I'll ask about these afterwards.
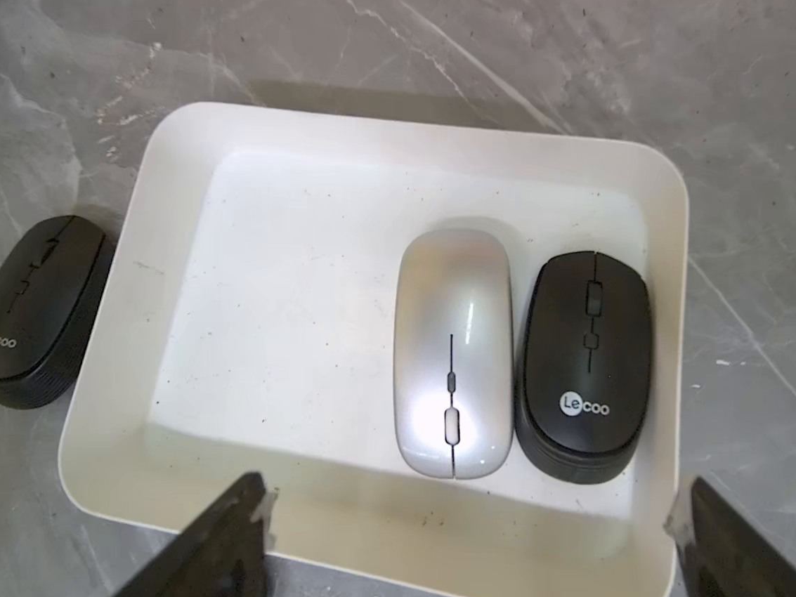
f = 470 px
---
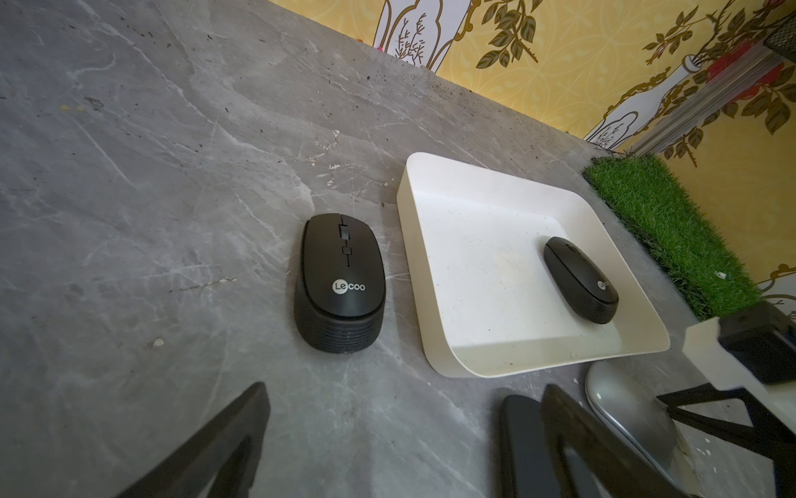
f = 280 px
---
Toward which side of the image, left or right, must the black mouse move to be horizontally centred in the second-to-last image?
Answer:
Left
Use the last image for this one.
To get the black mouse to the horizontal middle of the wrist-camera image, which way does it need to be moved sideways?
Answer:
Left
